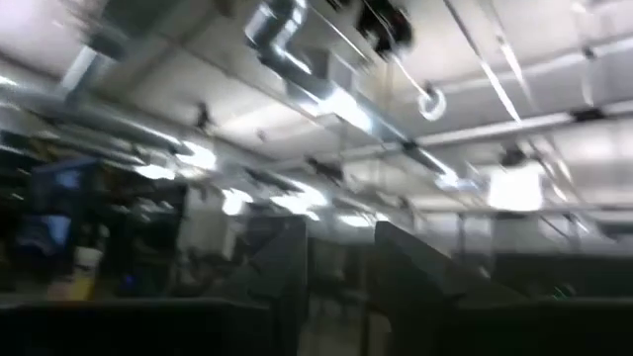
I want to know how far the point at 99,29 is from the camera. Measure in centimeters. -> around 276.3 cm
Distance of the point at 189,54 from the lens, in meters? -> around 3.189 m
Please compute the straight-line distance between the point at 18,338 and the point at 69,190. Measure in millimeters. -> around 1292 mm
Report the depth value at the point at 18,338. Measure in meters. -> around 0.035 m
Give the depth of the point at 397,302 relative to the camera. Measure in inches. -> around 3.4 in
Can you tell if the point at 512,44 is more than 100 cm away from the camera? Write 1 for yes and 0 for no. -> 1
